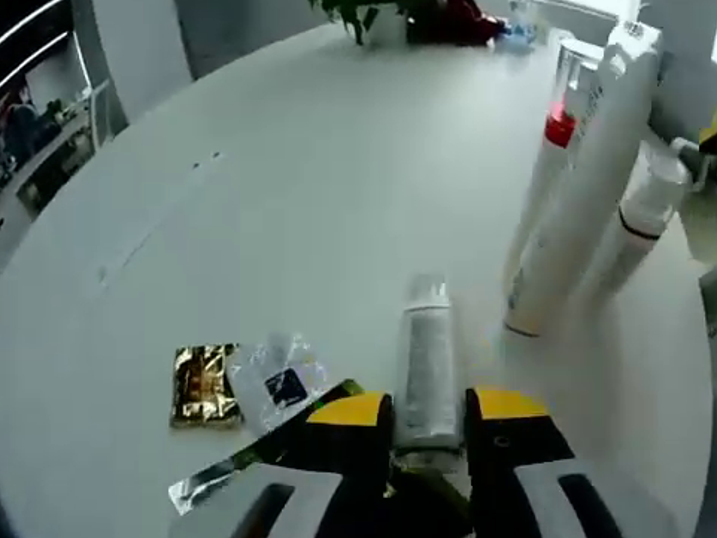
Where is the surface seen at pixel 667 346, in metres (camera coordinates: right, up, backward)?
(0.227, -0.066, -0.147)

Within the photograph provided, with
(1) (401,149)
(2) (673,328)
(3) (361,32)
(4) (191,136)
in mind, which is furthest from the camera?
(3) (361,32)

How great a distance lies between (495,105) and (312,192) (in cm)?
31.3

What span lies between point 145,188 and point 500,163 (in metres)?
0.489

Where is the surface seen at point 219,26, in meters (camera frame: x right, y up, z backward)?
(-1.428, 2.201, -2.106)

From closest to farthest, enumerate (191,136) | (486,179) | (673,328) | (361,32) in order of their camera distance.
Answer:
(673,328)
(486,179)
(191,136)
(361,32)

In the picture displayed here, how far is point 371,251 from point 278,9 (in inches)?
109.35

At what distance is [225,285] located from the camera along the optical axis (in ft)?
0.822

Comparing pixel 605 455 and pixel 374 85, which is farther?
pixel 374 85

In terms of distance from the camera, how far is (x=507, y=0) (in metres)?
1.332

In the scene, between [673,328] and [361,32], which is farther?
[361,32]

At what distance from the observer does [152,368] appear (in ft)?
0.689

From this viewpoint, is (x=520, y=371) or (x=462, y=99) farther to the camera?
(x=462, y=99)

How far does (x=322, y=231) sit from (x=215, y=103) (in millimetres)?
533

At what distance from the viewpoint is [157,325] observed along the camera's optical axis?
23.6 cm

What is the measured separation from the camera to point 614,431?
12.9 cm

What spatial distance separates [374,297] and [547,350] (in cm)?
12.5

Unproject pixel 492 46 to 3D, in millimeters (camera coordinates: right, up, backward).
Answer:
(344, 606, -646)

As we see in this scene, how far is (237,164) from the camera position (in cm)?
37.2

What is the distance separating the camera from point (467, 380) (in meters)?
0.176

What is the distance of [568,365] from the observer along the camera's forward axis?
165mm

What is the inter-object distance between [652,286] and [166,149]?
0.702 metres

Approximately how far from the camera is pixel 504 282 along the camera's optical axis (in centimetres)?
21.3
